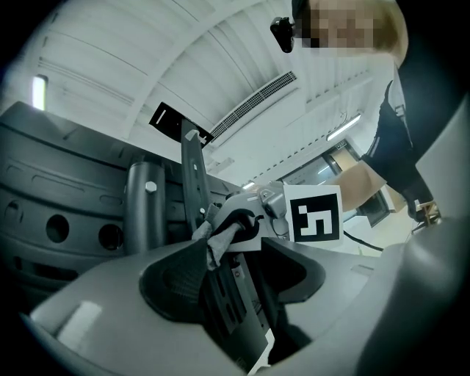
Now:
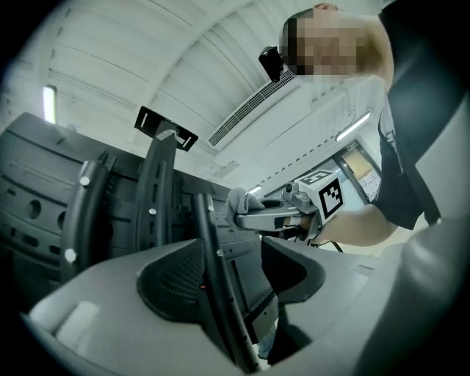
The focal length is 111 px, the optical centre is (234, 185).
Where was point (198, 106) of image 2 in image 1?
[197, 102]
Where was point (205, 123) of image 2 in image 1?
[203, 119]
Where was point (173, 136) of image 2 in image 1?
[196, 136]
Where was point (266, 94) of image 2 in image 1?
[266, 94]
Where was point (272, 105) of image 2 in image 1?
[270, 105]
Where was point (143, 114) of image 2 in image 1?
[161, 111]
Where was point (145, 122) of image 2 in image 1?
[161, 119]
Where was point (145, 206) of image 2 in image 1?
[196, 208]
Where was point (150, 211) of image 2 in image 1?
[200, 211]
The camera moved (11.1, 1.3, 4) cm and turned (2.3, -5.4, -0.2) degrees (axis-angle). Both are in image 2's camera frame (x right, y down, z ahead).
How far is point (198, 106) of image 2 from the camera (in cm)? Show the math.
Same point in image 1: (197, 102)
Lens distortion: too large to triangulate
Estimated depth ≈ 120.6 cm
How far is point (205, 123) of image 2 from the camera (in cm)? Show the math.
Same point in image 1: (203, 119)
Lens distortion: too large to triangulate
Estimated depth ≈ 142.7 cm
